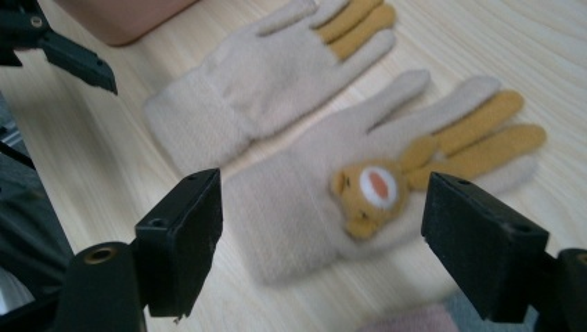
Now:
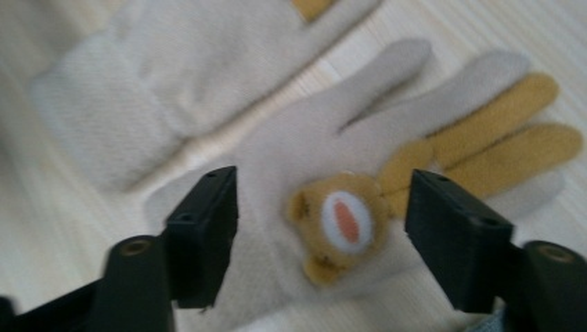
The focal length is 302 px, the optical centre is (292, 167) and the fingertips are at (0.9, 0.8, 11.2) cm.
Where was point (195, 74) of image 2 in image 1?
[263, 94]
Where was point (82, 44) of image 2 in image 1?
[182, 77]
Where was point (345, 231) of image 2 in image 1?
[377, 194]
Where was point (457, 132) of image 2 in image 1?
[454, 130]
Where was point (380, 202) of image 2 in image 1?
[401, 177]
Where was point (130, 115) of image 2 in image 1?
[215, 122]
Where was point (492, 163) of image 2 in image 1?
[482, 151]
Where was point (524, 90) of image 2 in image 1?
[499, 101]
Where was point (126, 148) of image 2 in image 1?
[211, 145]
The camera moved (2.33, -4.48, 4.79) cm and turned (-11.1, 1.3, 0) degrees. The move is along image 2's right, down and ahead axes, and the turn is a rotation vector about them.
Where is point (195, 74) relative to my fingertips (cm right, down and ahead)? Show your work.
In image 1: (263, 94)
Lens distortion: small
Without the rotation = (263, 94) rotated by (11.1, -1.3, 0) degrees = (254, 28)
Disparity in x = 254 − 195 = 59 px
Pixels from centre = 254 − 292 = -38 px
Depth = (focal length × move right − pixels from centre × move ahead) ÷ disparity = (302 × 2.33 − (-38) × 4.79) ÷ 59 = (703.66 − (-182.02)) ÷ 59 = 885.68 ÷ 59 = 15.0 cm
Right of the camera = (x − centre x) × depth ÷ focal length = (195 − 292) × 15.0 ÷ 302 = -4.8 cm
Down from the camera = (y − centre y) × depth ÷ focal length = (74 − 167) × 15.0 ÷ 302 = -4.6 cm
Offset = (right, down, depth) − fingertips = (-4.8, -4.6, 15.0) − (0.9, 0.8, 11.2) = (-5.7, -5.4, 3.8) cm
Between the fingers? no
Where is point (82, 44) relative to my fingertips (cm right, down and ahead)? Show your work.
In image 1: (182, 77)
Lens distortion: small
Without the rotation = (182, 77) rotated by (11.1, -1.3, 0) degrees = (165, 7)
Disparity in x = 165 − 82 = 83 px
Pixels from centre = 165 − 292 = -127 px
Depth = (focal length × move right − pixels from centre × move ahead) ÷ disparity = (302 × 2.33 − (-127) × 4.79) ÷ 83 = (703.66 − (-608.33)) ÷ 83 = 1311.99 ÷ 83 = 15.8 cm
Right of the camera = (x − centre x) × depth ÷ focal length = (82 − 292) × 15.8 ÷ 302 = -11.0 cm
Down from the camera = (y − centre y) × depth ÷ focal length = (44 − 167) × 15.8 ÷ 302 = -6.4 cm
Offset = (right, down, depth) − fingertips = (-11.0, -6.4, 15.8) − (0.9, 0.8, 11.2) = (-11.9, -7.2, 4.6) cm
Between the fingers? no
